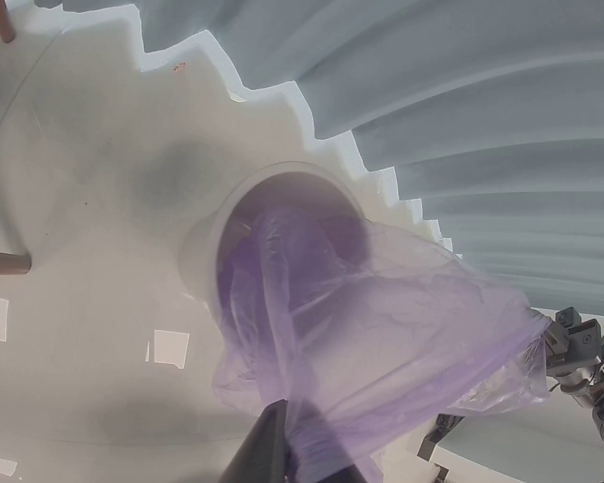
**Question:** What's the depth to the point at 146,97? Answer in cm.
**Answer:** 35.5

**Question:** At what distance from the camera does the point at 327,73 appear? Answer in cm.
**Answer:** 46.1

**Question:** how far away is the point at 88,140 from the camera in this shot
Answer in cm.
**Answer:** 29.7

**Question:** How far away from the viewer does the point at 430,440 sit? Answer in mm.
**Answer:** 1105

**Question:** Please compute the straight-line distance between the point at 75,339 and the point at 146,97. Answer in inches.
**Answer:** 16.6

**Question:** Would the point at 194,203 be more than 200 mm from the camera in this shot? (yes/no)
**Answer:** yes

